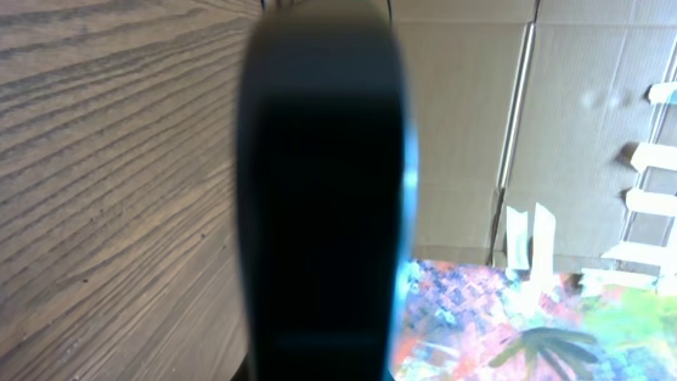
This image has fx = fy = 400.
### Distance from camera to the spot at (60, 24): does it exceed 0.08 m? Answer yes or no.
Yes.

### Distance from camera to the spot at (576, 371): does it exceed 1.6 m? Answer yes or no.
No.

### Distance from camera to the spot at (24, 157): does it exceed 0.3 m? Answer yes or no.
No.

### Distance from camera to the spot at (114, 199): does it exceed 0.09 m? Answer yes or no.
Yes.

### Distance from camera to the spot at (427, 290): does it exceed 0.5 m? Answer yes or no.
Yes.

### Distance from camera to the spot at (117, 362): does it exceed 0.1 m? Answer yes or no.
Yes.

